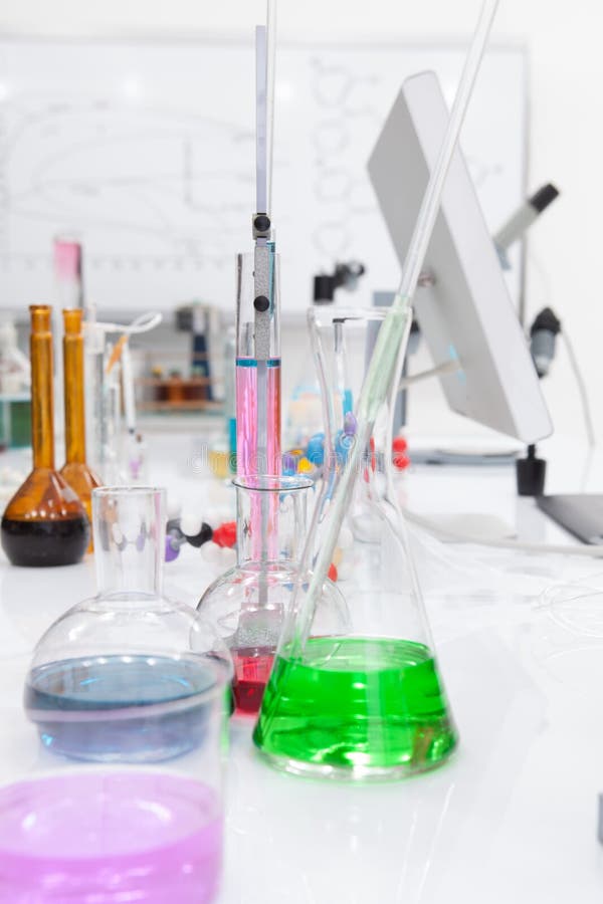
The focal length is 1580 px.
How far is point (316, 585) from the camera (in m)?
0.799
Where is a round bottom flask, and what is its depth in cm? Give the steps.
Pixel: (263, 582)
Endpoints: (247, 714), (277, 477)
Span in the image = √((277 − 247)² + (714 − 477)²) = 239 px
True span ≈ 13.0 cm
Distance = focal length × true span ÷ span in the image = 1580 × 13.0 ÷ 239 = 85.9 cm
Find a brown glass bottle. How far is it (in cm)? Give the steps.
Pixel: (76, 412)
Endpoints: (70, 309), (90, 550)
Span in the image = √((90 − 70)² + (550 − 309)²) = 242 px
True span ≈ 19.4 cm
Distance = focal length × true span ÷ span in the image = 1580 × 19.4 ÷ 242 = 126.7 cm
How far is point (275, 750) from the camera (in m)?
0.801
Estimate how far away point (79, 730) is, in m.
0.753
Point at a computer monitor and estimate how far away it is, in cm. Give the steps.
Pixel: (455, 271)
Endpoints: (404, 81), (522, 440)
Span in the image = √((522 − 404)² + (440 − 81)²) = 378 px
True span ≈ 29.8 cm
Distance = focal length × true span ÷ span in the image = 1580 × 29.8 ÷ 378 = 124.6 cm
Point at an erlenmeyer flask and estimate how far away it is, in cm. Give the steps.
Pixel: (383, 602)
Endpoints: (355, 312), (363, 778)
Span in the image = √((363 − 355)² + (778 − 312)²) = 466 px
True span ≈ 23.6 cm
Distance = focal length × true span ÷ span in the image = 1580 × 23.6 ÷ 466 = 80.0 cm
